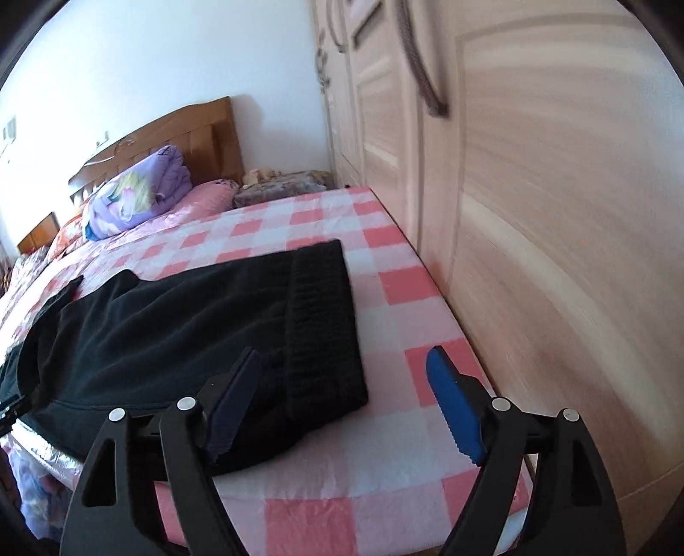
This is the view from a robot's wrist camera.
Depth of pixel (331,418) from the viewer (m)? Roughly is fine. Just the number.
0.16
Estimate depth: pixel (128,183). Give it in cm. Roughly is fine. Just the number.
98
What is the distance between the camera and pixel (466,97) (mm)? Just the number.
138
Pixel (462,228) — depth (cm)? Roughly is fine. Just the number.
20
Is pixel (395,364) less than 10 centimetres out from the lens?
nope
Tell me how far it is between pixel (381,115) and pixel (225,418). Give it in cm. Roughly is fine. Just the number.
42
